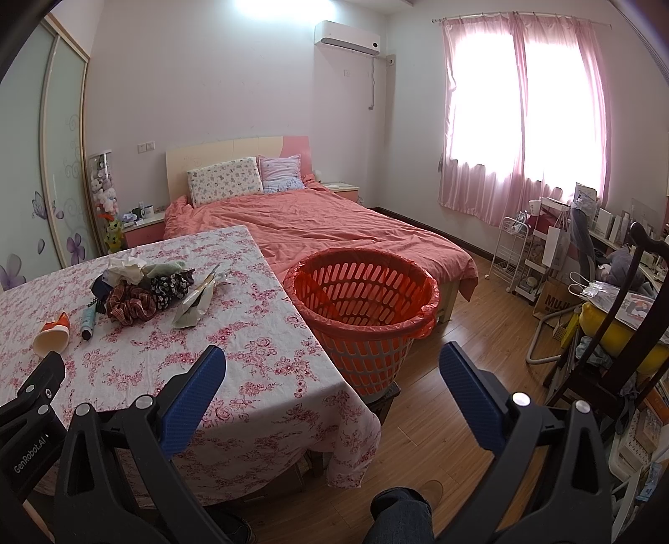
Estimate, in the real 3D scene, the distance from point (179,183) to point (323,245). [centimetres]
About 165.8 centimeters, straight-line.
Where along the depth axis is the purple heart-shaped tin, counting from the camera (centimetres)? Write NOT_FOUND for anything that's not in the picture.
NOT_FOUND
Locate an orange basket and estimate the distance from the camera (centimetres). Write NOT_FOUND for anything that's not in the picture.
(363,309), 62.0 centimeters
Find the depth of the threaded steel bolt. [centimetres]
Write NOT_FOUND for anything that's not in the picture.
NOT_FOUND
